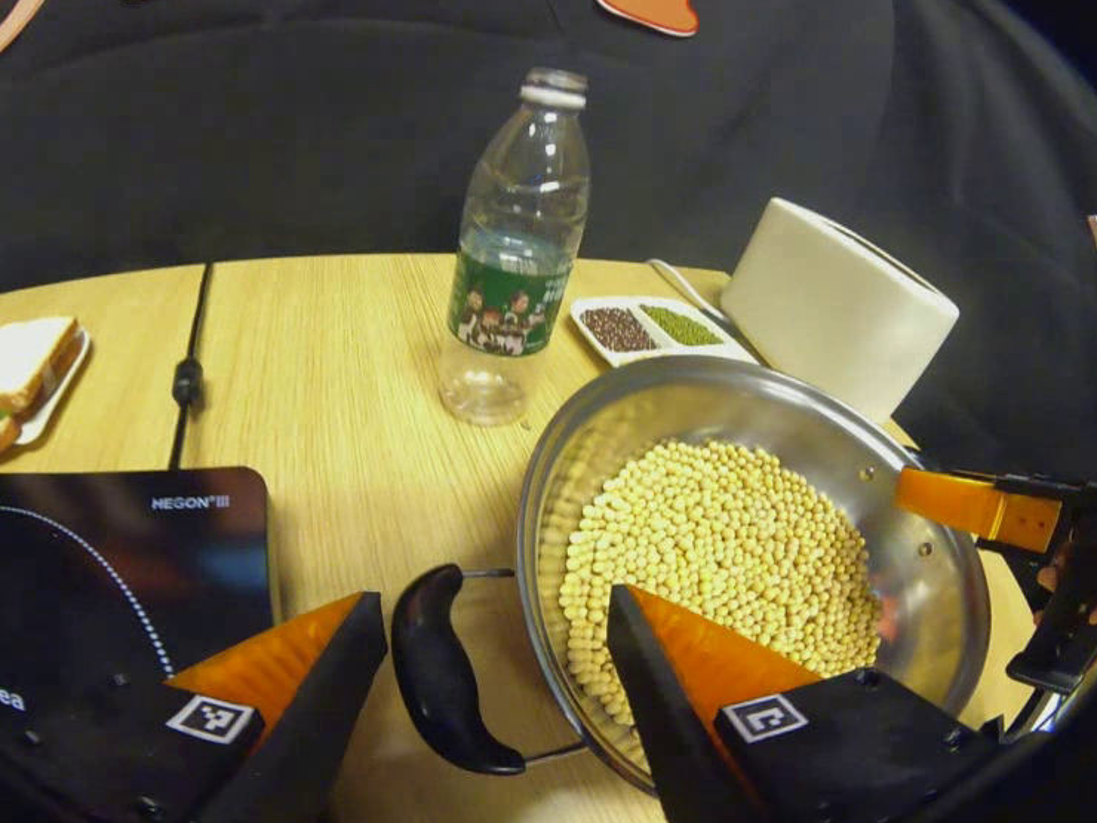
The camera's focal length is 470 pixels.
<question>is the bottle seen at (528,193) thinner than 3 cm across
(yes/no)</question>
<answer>No.</answer>
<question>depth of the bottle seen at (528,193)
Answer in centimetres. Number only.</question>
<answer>20.4</answer>
